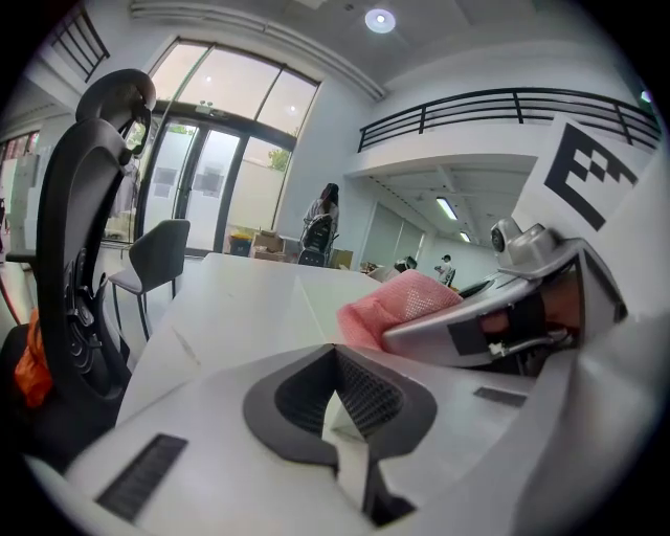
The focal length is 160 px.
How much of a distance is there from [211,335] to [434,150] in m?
2.765

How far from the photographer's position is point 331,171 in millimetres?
3122

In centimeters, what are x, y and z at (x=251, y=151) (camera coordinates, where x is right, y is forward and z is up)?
(-154.8, 241.9, 221.1)

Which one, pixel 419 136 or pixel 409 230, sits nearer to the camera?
pixel 419 136

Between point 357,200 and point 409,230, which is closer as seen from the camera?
point 357,200

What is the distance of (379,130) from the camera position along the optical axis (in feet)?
9.061

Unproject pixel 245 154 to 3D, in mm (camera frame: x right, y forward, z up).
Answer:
(-1649, 2383, 2128)

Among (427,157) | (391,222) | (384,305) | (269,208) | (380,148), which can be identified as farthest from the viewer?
(391,222)

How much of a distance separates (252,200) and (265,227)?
58.9cm

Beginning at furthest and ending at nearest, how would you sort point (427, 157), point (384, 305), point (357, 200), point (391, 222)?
1. point (391, 222)
2. point (357, 200)
3. point (427, 157)
4. point (384, 305)

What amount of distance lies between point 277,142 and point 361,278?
11.062 ft

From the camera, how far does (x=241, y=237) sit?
2.524 metres

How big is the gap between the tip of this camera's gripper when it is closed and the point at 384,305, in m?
0.041

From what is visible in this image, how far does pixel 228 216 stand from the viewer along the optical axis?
2.578 meters

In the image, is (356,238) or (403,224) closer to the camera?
(356,238)

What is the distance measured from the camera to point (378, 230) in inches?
175.24

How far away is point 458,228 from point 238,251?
6.553 meters

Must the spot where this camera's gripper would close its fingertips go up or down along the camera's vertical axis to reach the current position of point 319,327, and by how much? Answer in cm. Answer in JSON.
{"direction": "down", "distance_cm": 4.5}

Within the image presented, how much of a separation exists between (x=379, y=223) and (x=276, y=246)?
3.050 metres

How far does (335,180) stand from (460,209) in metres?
3.250

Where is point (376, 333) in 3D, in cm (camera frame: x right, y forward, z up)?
(3.3, 11.5, -5.1)

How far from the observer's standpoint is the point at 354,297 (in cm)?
43.6

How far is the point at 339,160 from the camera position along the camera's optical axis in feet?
10.272

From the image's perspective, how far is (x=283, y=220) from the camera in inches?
116.06

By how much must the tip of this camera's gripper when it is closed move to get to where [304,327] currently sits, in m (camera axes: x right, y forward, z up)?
(-0.054, 0.130, -0.042)

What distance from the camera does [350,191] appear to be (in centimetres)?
351.4

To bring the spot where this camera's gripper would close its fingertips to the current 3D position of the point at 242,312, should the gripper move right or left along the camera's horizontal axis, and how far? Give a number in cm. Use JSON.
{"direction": "left", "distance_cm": 15.2}
